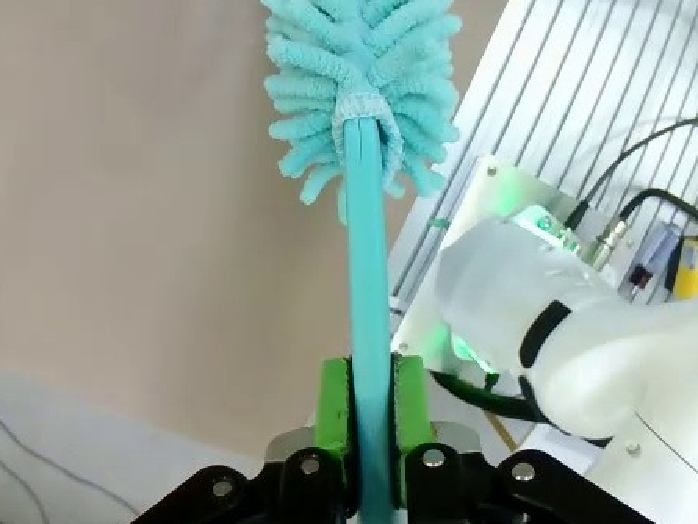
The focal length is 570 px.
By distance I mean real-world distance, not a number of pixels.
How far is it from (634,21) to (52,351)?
2.204ft

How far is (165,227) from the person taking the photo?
1.299 ft

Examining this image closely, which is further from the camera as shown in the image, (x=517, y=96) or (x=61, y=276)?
(x=517, y=96)

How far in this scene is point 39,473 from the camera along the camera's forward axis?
141.0cm

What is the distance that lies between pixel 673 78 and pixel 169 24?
1.842ft

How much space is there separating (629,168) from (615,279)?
0.433 ft

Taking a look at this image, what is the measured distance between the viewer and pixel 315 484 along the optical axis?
100 millimetres

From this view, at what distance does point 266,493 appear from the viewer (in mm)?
103

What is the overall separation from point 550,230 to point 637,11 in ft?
0.910

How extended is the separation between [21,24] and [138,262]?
196 millimetres

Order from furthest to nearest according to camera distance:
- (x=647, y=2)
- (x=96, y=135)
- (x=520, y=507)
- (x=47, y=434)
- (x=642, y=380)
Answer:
1. (x=47, y=434)
2. (x=647, y=2)
3. (x=96, y=135)
4. (x=642, y=380)
5. (x=520, y=507)

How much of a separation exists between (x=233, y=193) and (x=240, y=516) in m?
0.321

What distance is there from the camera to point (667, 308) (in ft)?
1.106

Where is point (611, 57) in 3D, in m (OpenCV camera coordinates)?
(0.292, -0.223, 0.555)

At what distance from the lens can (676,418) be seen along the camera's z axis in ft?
0.918

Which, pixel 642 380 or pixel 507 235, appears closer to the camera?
pixel 642 380

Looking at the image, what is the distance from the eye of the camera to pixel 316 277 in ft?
1.408

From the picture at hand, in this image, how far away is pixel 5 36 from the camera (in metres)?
0.329

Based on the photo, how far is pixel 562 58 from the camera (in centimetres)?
54.6

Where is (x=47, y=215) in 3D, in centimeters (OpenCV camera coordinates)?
(-22.1, -3.2, 37.6)

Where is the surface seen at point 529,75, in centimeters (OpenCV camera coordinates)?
(18.8, -19.0, 54.5)

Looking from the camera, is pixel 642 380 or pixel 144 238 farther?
pixel 144 238

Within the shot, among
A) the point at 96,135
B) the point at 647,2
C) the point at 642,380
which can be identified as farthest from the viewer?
the point at 647,2
